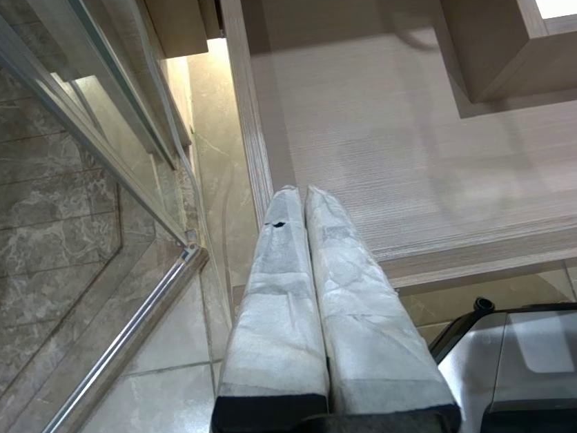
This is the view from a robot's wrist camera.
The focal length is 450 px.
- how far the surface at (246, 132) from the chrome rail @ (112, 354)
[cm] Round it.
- 39 cm.
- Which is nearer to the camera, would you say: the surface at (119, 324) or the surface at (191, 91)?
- The surface at (119, 324).
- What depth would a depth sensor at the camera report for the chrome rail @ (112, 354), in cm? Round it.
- 57 cm.
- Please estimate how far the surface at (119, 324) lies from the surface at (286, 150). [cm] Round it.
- 33 cm.
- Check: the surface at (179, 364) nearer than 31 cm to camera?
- Nope.
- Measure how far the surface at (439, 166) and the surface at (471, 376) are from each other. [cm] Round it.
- 20 cm.
